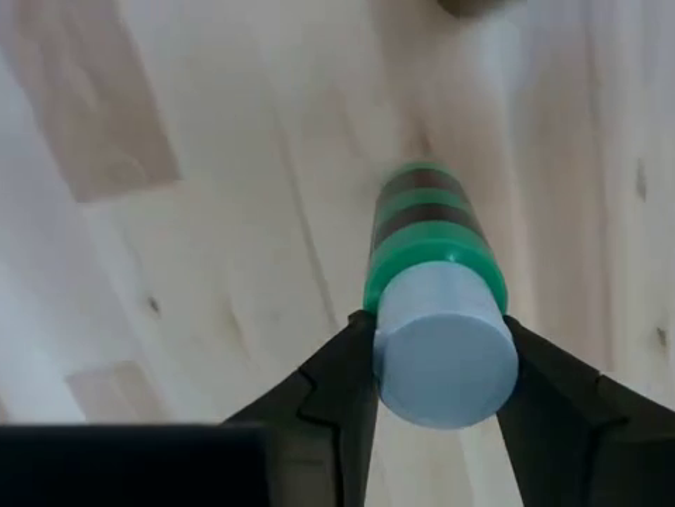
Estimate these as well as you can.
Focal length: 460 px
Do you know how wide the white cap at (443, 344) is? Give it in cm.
My estimate is 2.5 cm.

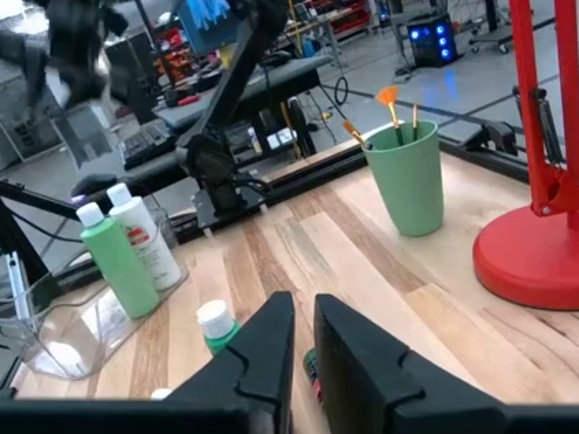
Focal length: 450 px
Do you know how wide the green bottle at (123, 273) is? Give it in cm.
My estimate is 4.9 cm.

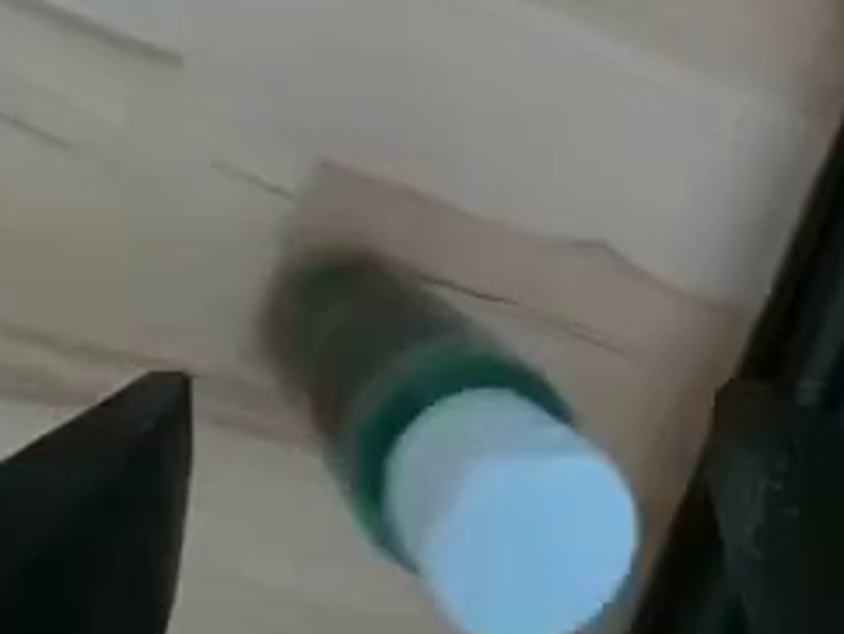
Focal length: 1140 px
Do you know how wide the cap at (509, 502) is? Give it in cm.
My estimate is 3.2 cm.

